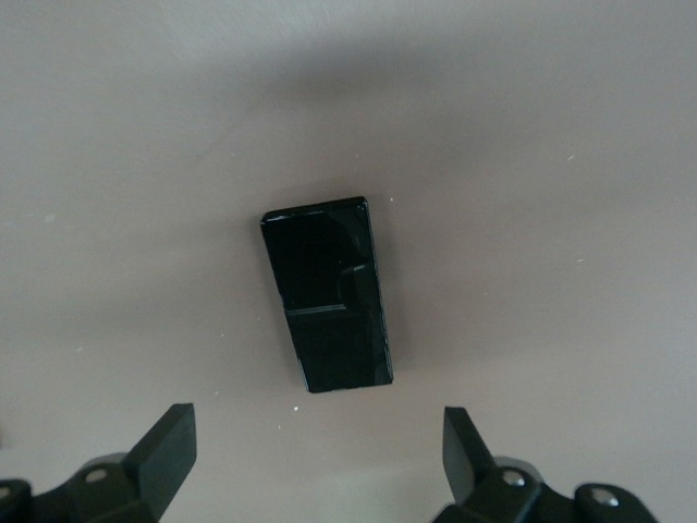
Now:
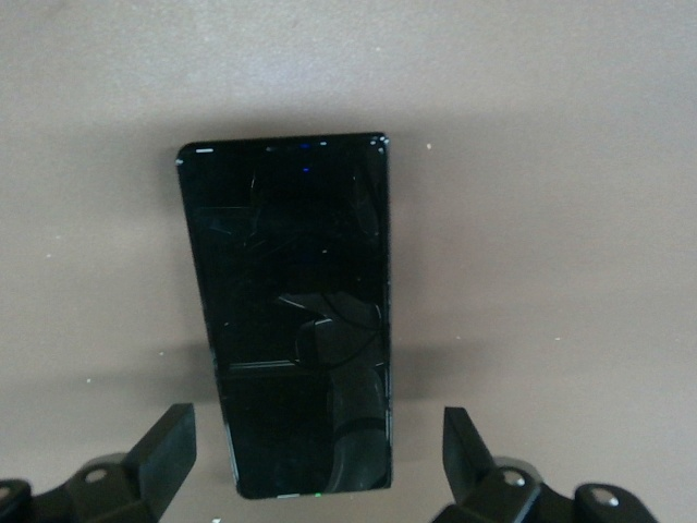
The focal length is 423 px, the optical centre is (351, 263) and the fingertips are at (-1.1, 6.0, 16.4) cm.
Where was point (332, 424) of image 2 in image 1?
[373, 352]
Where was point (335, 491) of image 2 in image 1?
[365, 386]
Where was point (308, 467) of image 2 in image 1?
[347, 373]
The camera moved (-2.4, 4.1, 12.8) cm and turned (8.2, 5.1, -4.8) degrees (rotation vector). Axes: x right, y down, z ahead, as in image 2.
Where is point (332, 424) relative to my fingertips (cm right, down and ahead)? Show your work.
In image 1: (373, 352)
Lens distortion: too large to triangulate
Depth by eye: about 18.0 cm
Right of the camera = (x - centre x) * depth / focal length = (332 - 351) * 18.0 / 423 = -0.8 cm
Down from the camera = (y - centre y) * depth / focal length = (424 - 263) * 18.0 / 423 = 6.9 cm
From the fingertips = (right, down, depth) - fingertips = (-0.8, 6.9, 18.0) - (-1.1, 6.0, 16.4) = (0.3, 0.9, 1.6) cm
Between the fingers? no
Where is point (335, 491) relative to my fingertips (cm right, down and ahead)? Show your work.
In image 1: (365, 386)
Lens distortion: small
Without the rotation = (365, 386) rotated by (-8.2, -5.1, 4.8) degrees = (313, 454)
Disparity in y = 454 - 491 = -37 px
Pixels from centre = 454 - 263 = 191 px
Depth = (focal length * move down - pixels from centre * move ahead) / disparity = (423 * 4.1 - 191 * 12.8) / (-37) = (1734.3 - 2444.8) / (-37) = -710.5 / (-37) = 19.2 cm
Right of the camera: about -0.7 cm
Down from the camera: about 10.5 cm
From the fingertips = (right, down, depth) - fingertips = (-0.7, 10.5, 19.2) - (-1.1, 6.0, 16.4) = (0.4, 4.5, 2.8) cm
Between the fingers? no
